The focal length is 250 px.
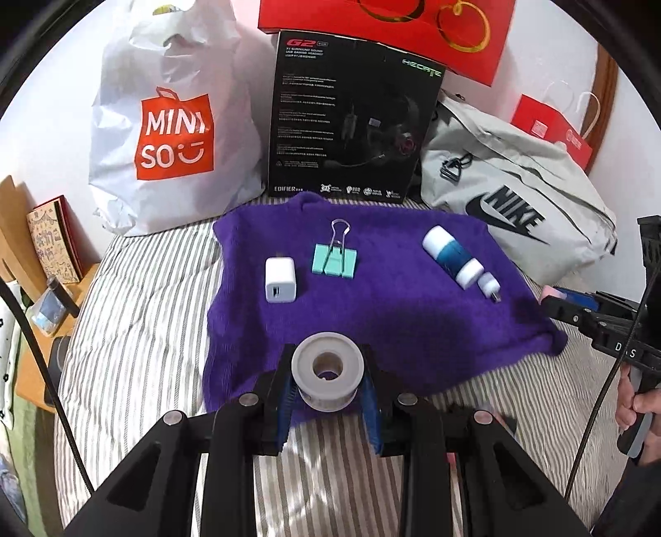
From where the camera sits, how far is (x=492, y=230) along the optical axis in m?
0.31

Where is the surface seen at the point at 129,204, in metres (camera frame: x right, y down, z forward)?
(-0.227, -0.095, 0.215)

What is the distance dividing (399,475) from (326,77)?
0.39 m

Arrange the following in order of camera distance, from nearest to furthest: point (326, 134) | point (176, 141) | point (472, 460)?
point (472, 460) → point (176, 141) → point (326, 134)

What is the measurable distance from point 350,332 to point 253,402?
0.15 metres

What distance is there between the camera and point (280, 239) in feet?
0.86

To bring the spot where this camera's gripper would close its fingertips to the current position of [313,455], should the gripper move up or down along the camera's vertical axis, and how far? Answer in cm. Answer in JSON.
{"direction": "down", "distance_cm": 8.4}

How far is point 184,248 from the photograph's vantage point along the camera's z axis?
0.26m

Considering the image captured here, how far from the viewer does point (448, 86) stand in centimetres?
28.1

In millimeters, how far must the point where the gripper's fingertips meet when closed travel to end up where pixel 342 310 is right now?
100

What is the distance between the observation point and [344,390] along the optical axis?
90 mm

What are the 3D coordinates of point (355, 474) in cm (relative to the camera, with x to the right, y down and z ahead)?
(2.0, 13.3, 14.4)

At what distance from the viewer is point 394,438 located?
0.06 m

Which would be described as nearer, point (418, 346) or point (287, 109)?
point (418, 346)

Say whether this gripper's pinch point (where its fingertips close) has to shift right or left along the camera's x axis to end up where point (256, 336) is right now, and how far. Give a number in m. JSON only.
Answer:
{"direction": "left", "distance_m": 0.055}

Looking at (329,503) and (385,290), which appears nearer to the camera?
(329,503)

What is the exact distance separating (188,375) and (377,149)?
13.28 inches

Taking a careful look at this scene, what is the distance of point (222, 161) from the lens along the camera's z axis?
0.737 feet

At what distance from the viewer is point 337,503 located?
0.13 meters

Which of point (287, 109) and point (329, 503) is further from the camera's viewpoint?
point (287, 109)

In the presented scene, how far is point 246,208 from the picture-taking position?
10.07 inches

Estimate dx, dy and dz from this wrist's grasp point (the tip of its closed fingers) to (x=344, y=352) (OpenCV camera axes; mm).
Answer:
(7, -8, -30)

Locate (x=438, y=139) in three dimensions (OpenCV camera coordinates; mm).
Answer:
(162, -214, 297)

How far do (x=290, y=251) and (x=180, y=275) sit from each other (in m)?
0.12

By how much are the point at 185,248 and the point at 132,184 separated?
0.10 meters

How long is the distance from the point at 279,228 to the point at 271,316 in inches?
3.98

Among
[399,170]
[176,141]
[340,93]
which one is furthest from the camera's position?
[399,170]
